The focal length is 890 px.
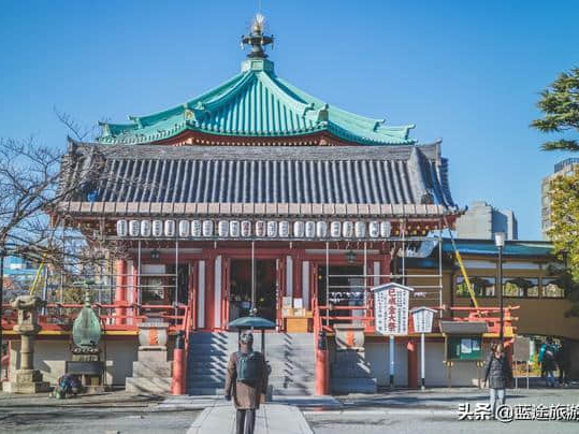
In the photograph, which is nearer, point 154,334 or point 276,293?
point 154,334

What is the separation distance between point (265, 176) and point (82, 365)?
1029cm

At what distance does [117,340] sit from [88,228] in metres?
4.10

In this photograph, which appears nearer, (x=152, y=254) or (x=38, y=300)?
(x=38, y=300)

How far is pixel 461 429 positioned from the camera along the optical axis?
57.0 feet

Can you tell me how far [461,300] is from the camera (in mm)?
37888

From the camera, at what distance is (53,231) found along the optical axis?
2002 cm

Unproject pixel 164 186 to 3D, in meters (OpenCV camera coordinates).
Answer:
(-4.42, -1.09, 31.63)

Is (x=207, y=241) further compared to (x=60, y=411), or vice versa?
(x=207, y=241)

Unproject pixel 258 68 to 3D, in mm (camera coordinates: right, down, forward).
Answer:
(-1454, -6942, 41591)

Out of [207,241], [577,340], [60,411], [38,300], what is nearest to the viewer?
[60,411]

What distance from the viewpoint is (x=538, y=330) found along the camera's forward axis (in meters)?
38.4

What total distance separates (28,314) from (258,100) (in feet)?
53.4

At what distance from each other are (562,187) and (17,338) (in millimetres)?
20583

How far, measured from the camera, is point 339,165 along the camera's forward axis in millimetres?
33128

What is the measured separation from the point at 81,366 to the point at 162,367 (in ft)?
7.65

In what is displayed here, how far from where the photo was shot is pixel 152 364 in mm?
26102

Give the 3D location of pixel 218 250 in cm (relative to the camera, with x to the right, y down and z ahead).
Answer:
(-251, 120, 3153)

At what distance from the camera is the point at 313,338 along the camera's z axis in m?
28.2

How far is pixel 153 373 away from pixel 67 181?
6.97 meters

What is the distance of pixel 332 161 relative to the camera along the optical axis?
109 feet

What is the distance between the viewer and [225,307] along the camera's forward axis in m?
31.4

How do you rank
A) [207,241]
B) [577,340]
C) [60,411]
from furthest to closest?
[577,340] → [207,241] → [60,411]
